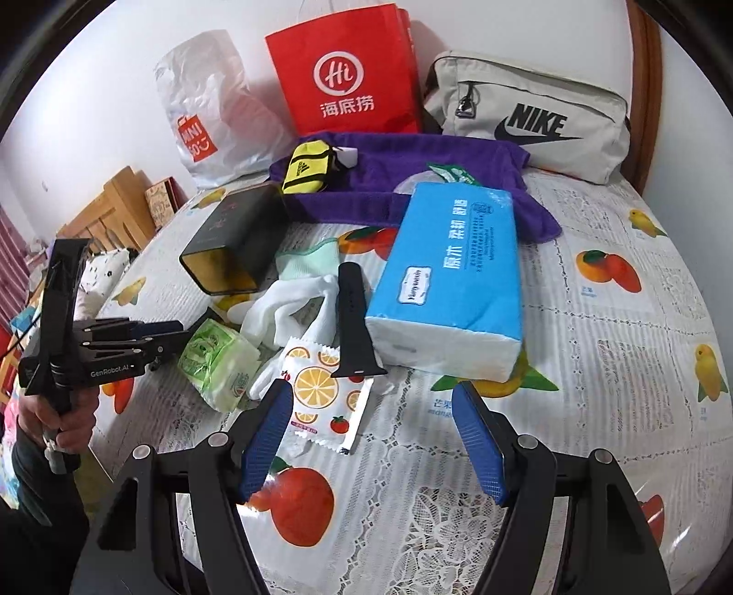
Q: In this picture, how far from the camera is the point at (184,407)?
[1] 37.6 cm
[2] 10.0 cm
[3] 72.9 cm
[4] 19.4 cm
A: 4
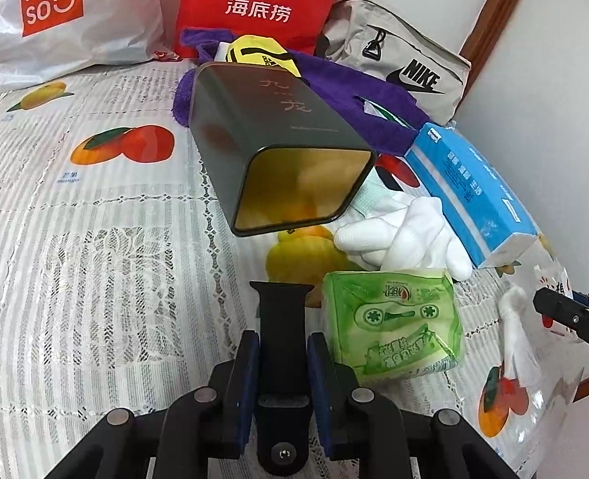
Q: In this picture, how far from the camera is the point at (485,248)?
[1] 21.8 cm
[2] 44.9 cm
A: 1
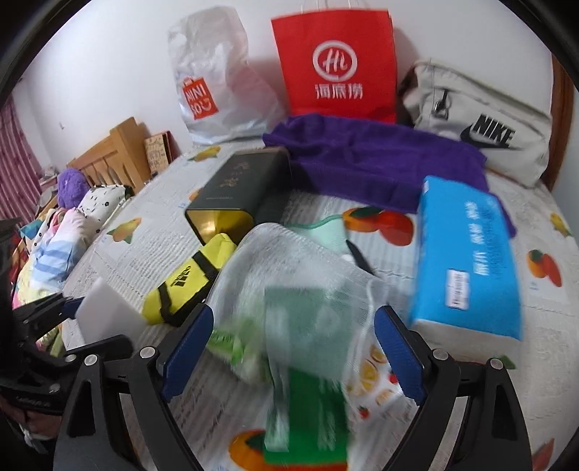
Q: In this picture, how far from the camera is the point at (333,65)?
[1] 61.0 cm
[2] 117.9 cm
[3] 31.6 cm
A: 3
